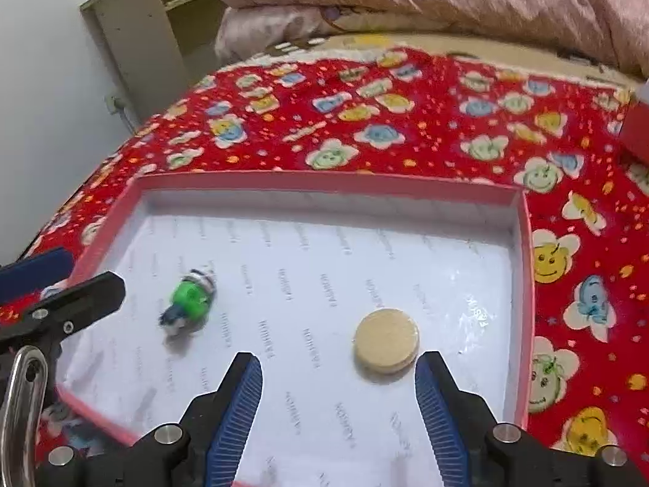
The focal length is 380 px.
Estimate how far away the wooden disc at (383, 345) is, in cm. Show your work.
True size ≈ 3.2 cm
Edge pixels: (352, 345), (419, 345)
Size in pixels = 419 - 352 = 67 px
Depth = focal length × true size / size in pixels = 380 × 3.2 / 67 = 18.1 cm
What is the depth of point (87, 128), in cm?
116.3
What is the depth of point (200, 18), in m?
1.253
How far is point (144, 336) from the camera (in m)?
0.219
